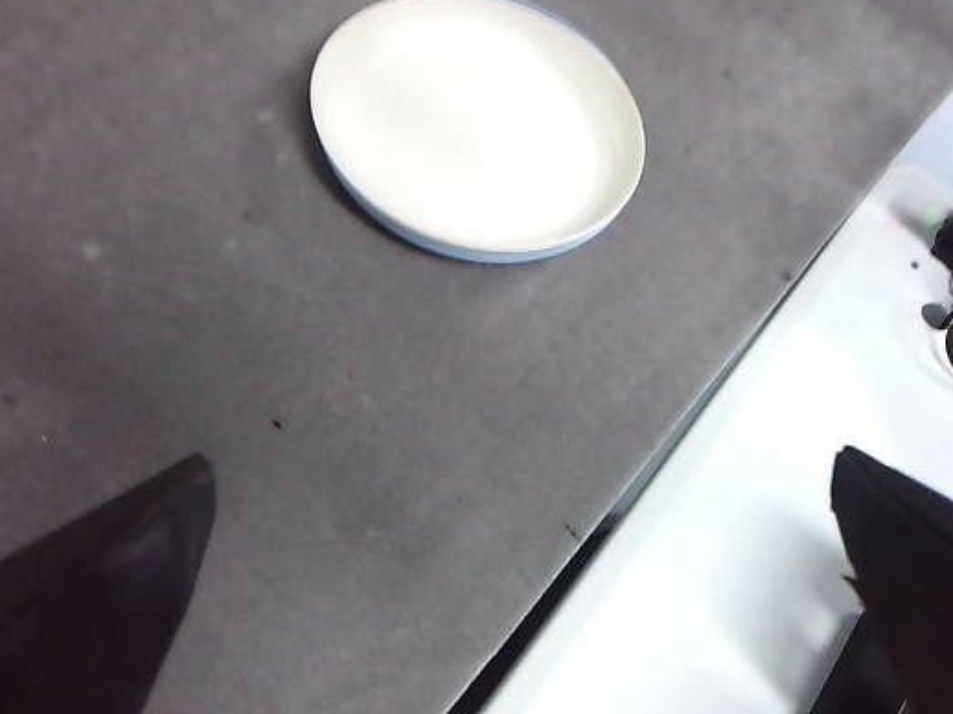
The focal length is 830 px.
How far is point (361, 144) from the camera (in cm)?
49.2
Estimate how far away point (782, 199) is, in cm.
56.5
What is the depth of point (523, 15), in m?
0.556
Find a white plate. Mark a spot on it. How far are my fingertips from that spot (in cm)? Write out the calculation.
Where the fingertips would meet: pixel (533, 474), depth ≈ 12.3 cm
White plate: pixel (479, 126), depth ≈ 52.3 cm
Forward = object depth - fingertip depth = 52.3 - 12.3 = 40.0 cm
Right of the fingertips ≈ -3.1 cm
Down from the fingertips ≈ -12.2 cm
Straight-line distance = √(forward² + right² + down²) = √(40.0² + (-3.1)² + (-12.2)²) = 41.9 cm
